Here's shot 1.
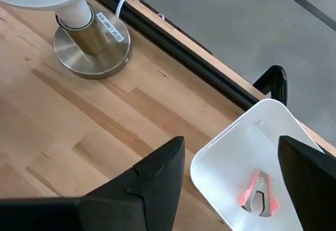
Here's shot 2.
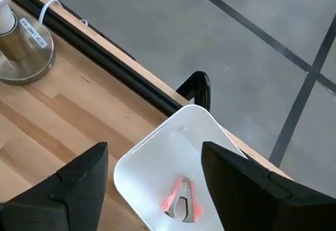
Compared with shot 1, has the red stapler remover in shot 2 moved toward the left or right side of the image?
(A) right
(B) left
B
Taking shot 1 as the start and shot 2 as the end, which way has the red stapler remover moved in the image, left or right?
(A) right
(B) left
B
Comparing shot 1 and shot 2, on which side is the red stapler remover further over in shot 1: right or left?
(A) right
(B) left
A
